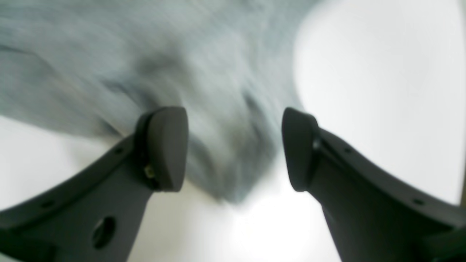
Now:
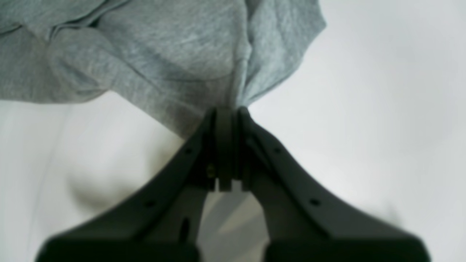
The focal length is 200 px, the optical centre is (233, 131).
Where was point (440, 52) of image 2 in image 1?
[365, 148]
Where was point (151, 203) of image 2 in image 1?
on the gripper
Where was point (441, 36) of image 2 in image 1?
[367, 137]
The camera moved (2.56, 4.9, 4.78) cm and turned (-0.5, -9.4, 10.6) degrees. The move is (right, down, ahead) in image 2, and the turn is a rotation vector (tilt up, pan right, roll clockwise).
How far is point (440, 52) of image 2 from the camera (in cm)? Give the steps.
Match in image 1: (365, 148)
Lens distortion: too large to triangulate
Depth by eye ≈ 15.4 cm
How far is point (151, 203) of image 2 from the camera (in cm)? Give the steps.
Match in image 1: it moves with the camera, so can't triangulate
Depth by eye ≈ 5.9 cm
